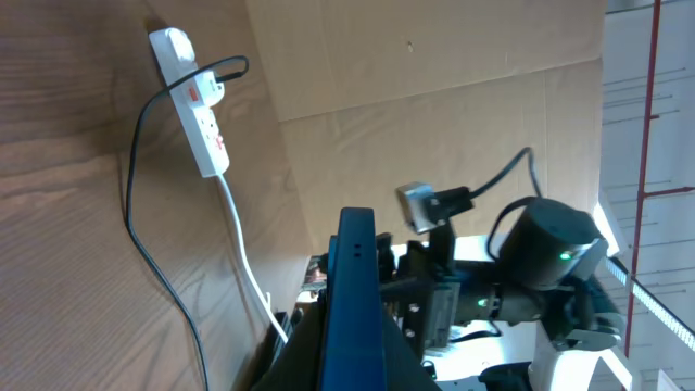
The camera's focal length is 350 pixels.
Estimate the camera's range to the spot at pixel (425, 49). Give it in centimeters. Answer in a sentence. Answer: Relative to the camera, the spot at pixel (425, 49) sits at a depth of 80.9 centimeters.
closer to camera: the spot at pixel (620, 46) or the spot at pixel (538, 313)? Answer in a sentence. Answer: Looking at the spot at pixel (620, 46) and the spot at pixel (538, 313), what sits nearer the lens is the spot at pixel (538, 313).
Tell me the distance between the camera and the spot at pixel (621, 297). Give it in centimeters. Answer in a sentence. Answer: The spot at pixel (621, 297) appears at a camera distance of 296.2 centimeters.
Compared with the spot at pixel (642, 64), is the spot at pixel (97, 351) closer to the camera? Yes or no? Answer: Yes.
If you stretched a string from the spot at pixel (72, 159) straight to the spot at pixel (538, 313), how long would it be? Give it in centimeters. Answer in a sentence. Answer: In the real scene, the spot at pixel (72, 159) and the spot at pixel (538, 313) are separated by 44.4 centimeters, point to point.
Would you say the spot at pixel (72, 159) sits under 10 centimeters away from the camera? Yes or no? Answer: No.
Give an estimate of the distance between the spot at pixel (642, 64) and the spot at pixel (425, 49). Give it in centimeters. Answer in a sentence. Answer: Taking depth into account, the spot at pixel (642, 64) and the spot at pixel (425, 49) are 253.5 centimeters apart.
